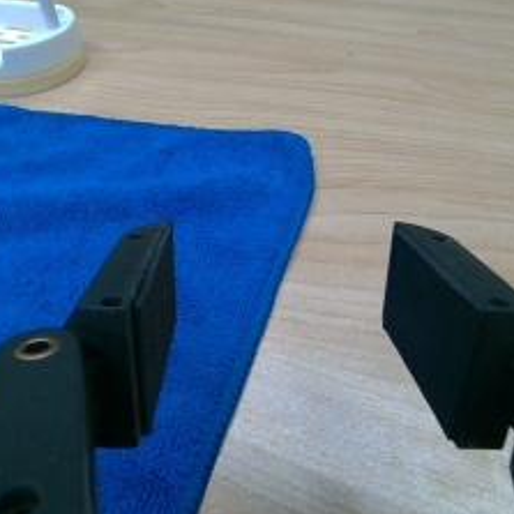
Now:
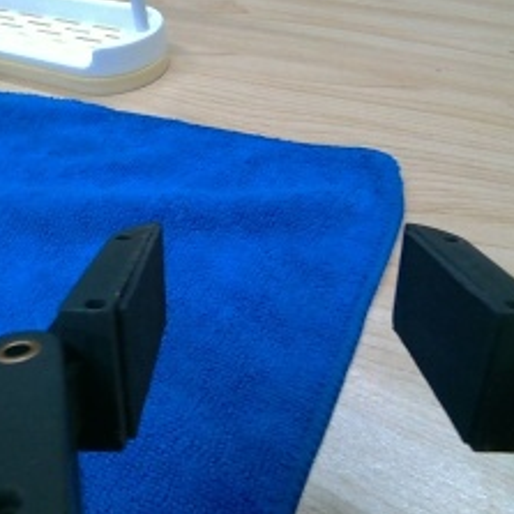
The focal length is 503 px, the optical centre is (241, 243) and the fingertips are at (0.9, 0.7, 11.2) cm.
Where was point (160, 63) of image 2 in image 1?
[75, 61]
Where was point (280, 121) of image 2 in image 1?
[195, 110]
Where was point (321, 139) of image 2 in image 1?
[234, 125]
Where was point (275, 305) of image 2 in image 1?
[187, 287]
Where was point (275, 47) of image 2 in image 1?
[192, 39]
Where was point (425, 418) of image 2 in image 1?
[333, 381]
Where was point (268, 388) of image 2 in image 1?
[179, 367]
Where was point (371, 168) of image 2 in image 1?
[282, 149]
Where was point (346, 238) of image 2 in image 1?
[259, 218]
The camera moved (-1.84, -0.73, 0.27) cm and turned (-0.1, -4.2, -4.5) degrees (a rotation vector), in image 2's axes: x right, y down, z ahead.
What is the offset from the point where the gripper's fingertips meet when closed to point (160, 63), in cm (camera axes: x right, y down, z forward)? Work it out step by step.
Match in image 1: (75, 61)
Lens distortion: small
Corrected for the turn = (75, 61) rotated by (0.1, 4.2, 4.5) degrees = (129, 53)
Parallax in x = 129 - 160 = -31 px
Pixels from centre = 129 - 241 = -112 px
Depth = (focal length * move right - pixels from centre * move ahead) / parallax = (503 * (-1.84) - (-112) * 0.27) / (-31) = (-925.52 - (-30.24)) / (-31) = -895.28 / (-31) = 28.9 cm
Right of the camera = (x - centre x) * depth / focal length = (160 - 241) * 28.9 / 503 = -4.7 cm
Down from the camera = (y - centre y) * depth / focal length = (63 - 243) * 28.9 / 503 = -10.3 cm
Offset = (right, down, depth) - fingertips = (-4.7, -10.3, 28.9) - (0.9, 0.7, 11.2) = (-5.6, -11.0, 17.7) cm
Would the fingertips close on that exact spot? no
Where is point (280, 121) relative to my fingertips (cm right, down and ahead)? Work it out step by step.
Match in image 1: (195, 110)
Lens distortion: small
Corrected for the turn = (195, 110) rotated by (0.1, 4.2, 4.5) degrees = (243, 108)
Parallax in x = 243 - 280 = -37 px
Pixels from centre = 243 - 241 = 2 px
Depth = (focal length * move right - pixels from centre * move ahead) / parallax = (503 * (-1.84) - 2 * 0.27) / (-37) = (-925.52 - 0.54) / (-37) = -926.06 / (-37) = 25.0 cm
Right of the camera = (x - centre x) * depth / focal length = (280 - 241) * 25.0 / 503 = 1.9 cm
Down from the camera = (y - centre y) * depth / focal length = (121 - 243) * 25.0 / 503 = -6.1 cm
Offset = (right, down, depth) - fingertips = (1.9, -6.1, 25.0) - (0.9, 0.7, 11.2) = (1.0, -6.8, 13.8) cm
Would the fingertips close on that exact spot? no
